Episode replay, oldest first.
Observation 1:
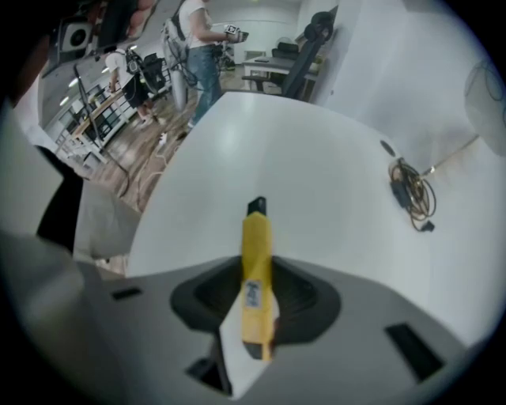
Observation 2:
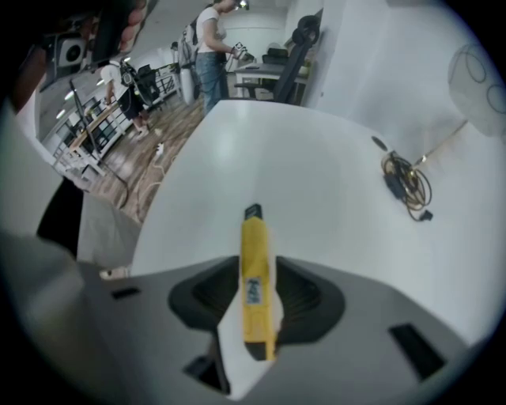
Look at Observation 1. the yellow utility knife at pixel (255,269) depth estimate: 10.2 cm
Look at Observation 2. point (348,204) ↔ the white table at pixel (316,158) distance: 9.8 cm
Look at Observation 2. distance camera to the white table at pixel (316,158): 19.5 cm
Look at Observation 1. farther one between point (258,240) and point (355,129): Point (355,129)
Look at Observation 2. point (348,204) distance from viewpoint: 15.4 cm
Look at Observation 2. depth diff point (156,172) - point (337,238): 102.4 cm
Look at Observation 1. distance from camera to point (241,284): 10.2 cm
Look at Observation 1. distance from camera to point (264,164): 16.8 cm
